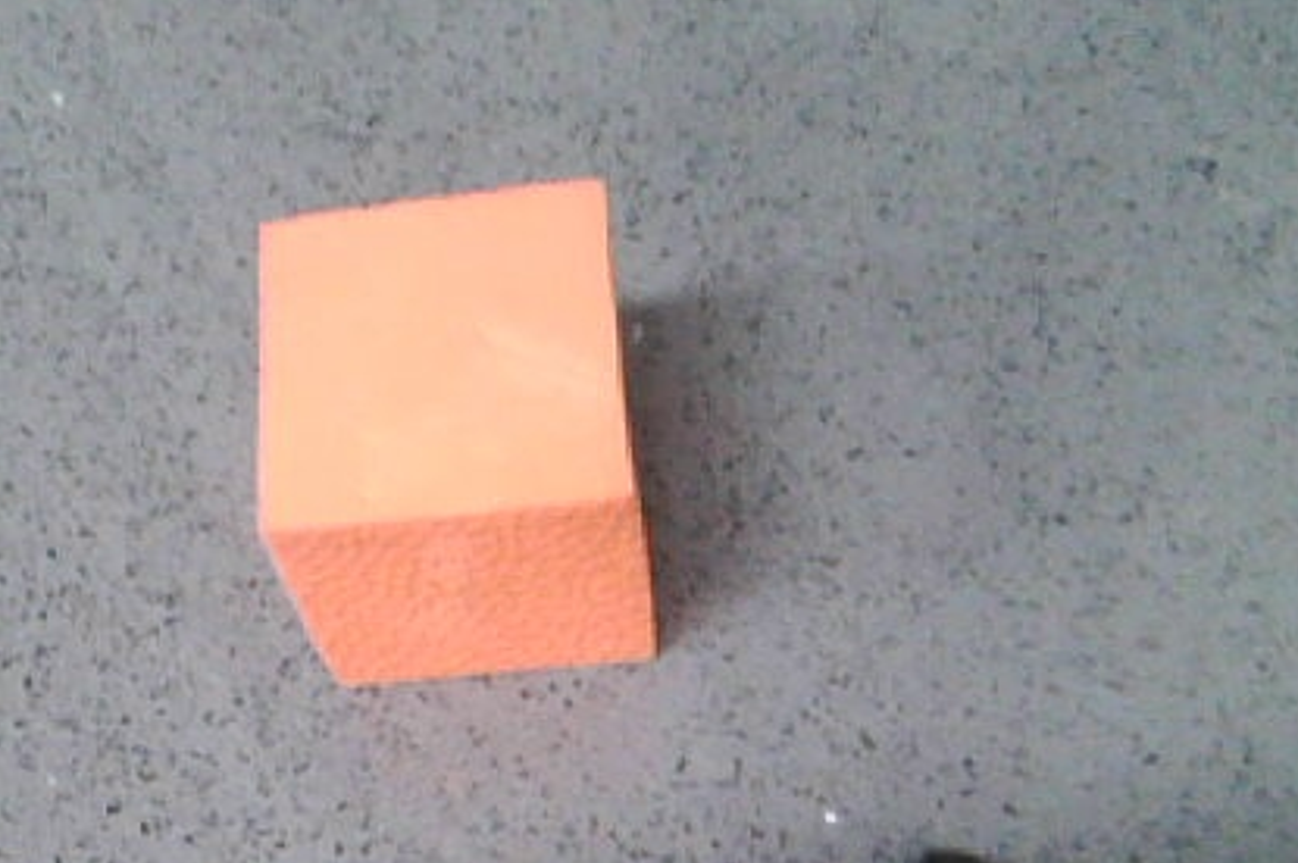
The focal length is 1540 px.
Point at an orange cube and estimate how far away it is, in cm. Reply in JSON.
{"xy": [451, 504], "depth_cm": 23.2}
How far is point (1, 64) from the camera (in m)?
0.387
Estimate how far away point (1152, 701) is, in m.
0.262
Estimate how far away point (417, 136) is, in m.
0.354
